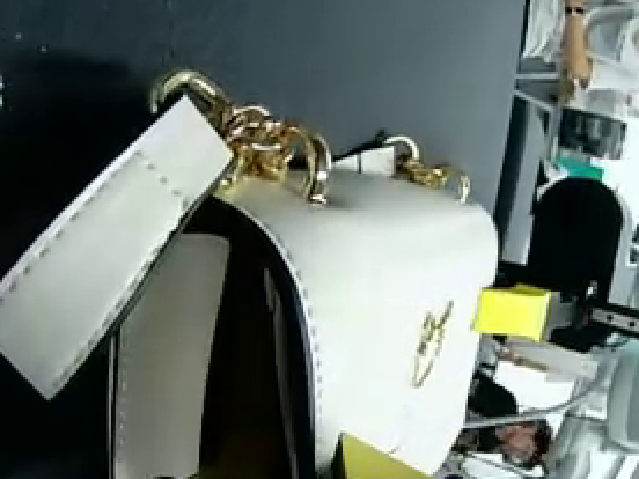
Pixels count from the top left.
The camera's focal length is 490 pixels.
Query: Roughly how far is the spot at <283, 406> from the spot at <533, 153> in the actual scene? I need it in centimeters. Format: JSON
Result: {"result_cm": 140.0}
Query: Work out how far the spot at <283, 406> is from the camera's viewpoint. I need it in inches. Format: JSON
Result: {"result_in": 3.8}
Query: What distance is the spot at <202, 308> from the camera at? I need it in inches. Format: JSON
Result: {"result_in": 4.3}
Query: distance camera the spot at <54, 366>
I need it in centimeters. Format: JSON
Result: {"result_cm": 6.7}
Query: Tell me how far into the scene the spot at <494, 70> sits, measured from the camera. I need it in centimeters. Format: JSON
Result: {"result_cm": 51.1}
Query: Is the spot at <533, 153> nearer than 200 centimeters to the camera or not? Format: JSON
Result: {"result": true}
